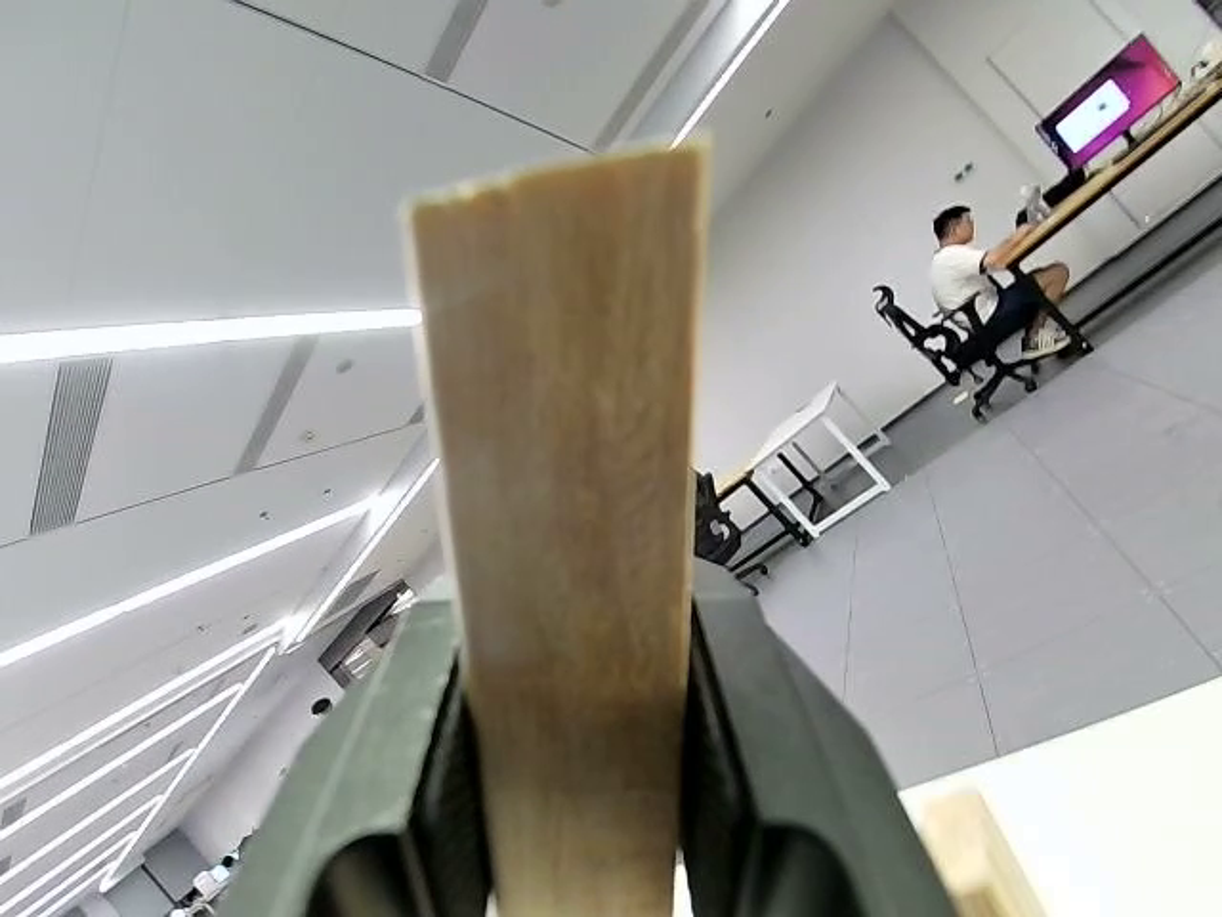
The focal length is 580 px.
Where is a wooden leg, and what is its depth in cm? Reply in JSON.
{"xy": [562, 276], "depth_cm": 4.9}
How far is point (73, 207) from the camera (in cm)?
153.3
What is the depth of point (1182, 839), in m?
0.32
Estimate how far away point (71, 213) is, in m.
1.54
